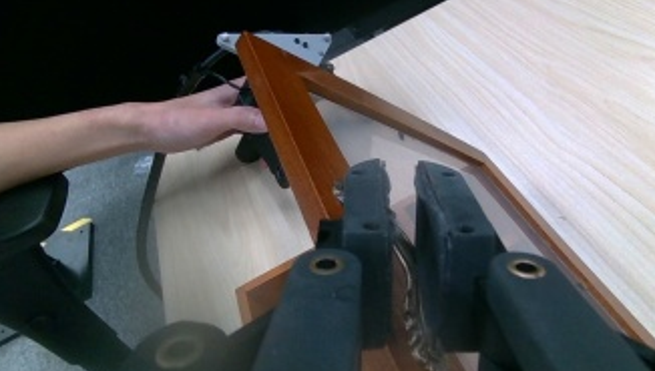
From the camera, how far is the spot at column 135, row 147? No need to be exact. Say it as you would aloud. Forty centimetres.
From the camera, how far is the spot at column 244, row 289? No need to be exact. Say it as you would aloud. Thirty-one centimetres.
From the camera, how far is the spot at column 463, row 273? No need to be exact. Say it as you would aloud. Eight centimetres.
From the camera, how far is the spot at column 31, row 343? No need to be exact. Say it as you would aloud. One hundred thirty-three centimetres.
